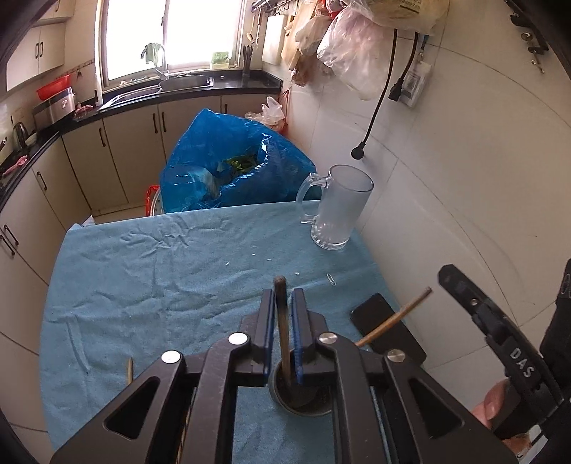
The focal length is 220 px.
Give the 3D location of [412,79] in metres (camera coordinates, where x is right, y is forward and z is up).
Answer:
(0.276, 0.314, 0.341)

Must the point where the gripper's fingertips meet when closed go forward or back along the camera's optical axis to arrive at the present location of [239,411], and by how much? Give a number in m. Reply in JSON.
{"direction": "forward", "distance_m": 0.093}

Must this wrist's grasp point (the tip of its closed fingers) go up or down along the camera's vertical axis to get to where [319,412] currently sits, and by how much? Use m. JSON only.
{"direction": "down", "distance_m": 0.139}

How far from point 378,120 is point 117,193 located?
1613 millimetres

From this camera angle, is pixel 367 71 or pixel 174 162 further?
pixel 174 162

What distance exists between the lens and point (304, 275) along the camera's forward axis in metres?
0.38

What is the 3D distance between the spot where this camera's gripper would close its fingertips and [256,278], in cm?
24.1

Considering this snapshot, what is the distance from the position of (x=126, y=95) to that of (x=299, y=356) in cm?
174.4

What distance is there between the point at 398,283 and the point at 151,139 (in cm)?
140.2

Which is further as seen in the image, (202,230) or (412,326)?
(412,326)

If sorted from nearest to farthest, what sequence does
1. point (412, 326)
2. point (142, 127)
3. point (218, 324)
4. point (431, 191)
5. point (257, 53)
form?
point (218, 324)
point (431, 191)
point (412, 326)
point (142, 127)
point (257, 53)

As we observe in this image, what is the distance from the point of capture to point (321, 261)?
410mm

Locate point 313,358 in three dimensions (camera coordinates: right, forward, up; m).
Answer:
(0.011, 0.070, -0.043)

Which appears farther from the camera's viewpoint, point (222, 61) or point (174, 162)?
point (222, 61)

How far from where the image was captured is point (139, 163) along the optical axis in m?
1.12

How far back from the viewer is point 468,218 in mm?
294

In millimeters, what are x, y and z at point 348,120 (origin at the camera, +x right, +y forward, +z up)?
(201, 588, 364)

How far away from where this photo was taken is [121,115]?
843 mm

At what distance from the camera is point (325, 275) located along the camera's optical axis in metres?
0.39

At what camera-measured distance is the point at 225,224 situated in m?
0.43

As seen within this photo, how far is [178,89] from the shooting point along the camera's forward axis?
3.071ft

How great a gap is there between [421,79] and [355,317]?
492mm

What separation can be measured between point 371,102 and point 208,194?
0.54 m

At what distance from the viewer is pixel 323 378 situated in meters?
0.06

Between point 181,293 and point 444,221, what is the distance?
19.89 inches

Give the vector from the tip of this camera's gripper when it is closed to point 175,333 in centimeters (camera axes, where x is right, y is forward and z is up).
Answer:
(-16.3, 14.9, -10.8)

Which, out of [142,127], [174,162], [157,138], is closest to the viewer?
[174,162]
